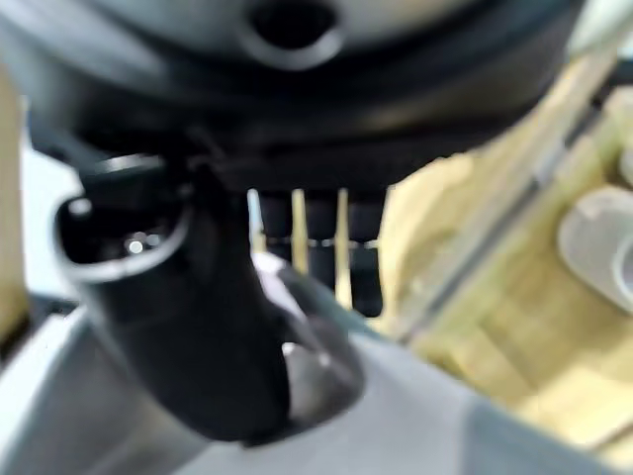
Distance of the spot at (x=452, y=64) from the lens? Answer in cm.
~4.5 cm

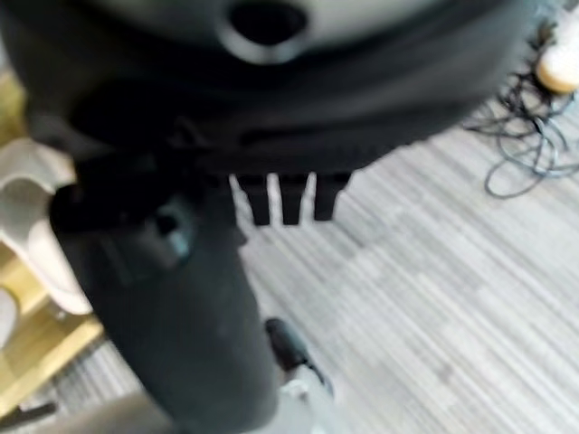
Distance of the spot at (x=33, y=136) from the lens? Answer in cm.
~8.4 cm

